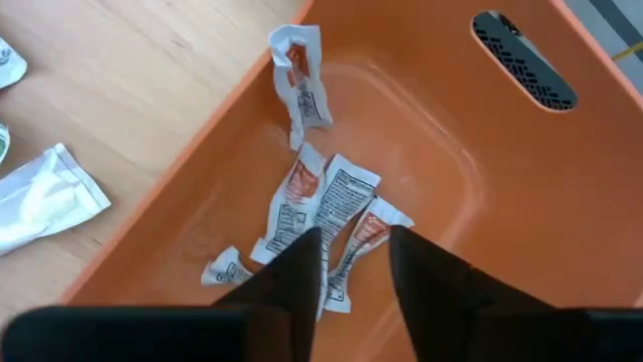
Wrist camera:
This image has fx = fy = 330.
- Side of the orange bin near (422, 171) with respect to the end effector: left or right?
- Right
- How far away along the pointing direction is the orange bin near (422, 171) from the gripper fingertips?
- 59 mm
